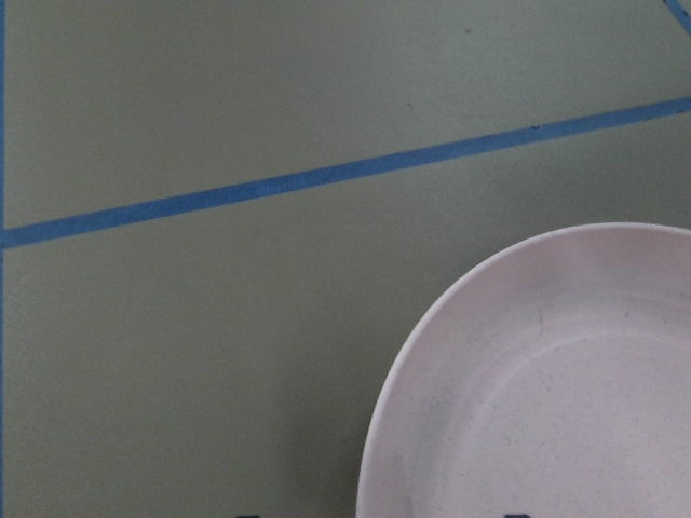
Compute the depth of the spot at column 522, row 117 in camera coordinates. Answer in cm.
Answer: approx. 26.7 centimeters
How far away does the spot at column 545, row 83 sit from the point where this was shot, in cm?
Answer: approx. 27.9 centimeters
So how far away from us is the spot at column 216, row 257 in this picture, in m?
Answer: approx. 0.221 meters
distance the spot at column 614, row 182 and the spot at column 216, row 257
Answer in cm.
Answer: approx. 19.8 centimeters
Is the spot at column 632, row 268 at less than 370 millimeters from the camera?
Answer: yes
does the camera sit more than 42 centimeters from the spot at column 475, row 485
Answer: no
